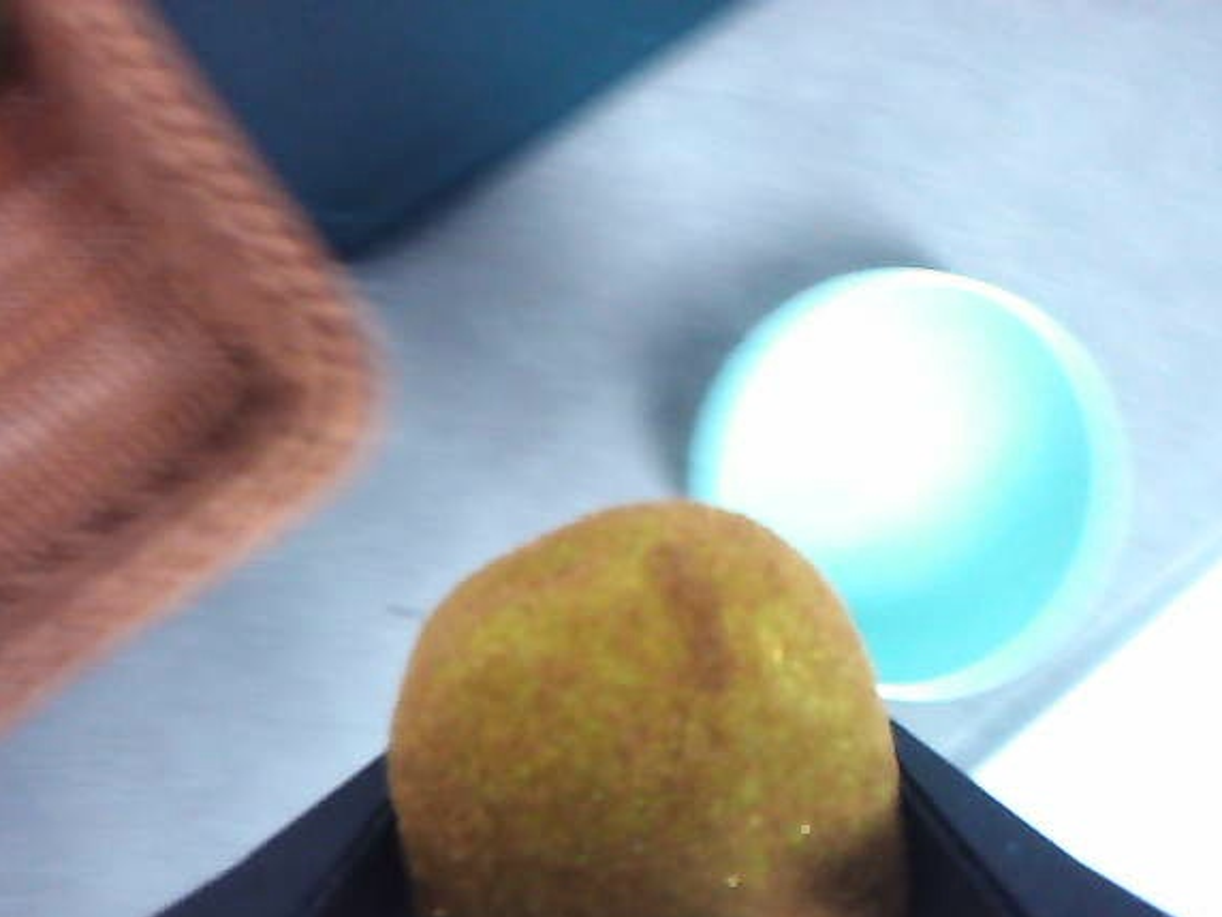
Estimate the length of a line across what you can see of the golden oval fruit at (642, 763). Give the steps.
Physical size: about 5.0 cm
Edges: (387, 763), (896, 763)
Apparent size = 896 - 387 = 509 px
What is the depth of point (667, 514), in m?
0.101
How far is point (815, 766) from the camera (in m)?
0.089
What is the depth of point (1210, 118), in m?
0.343
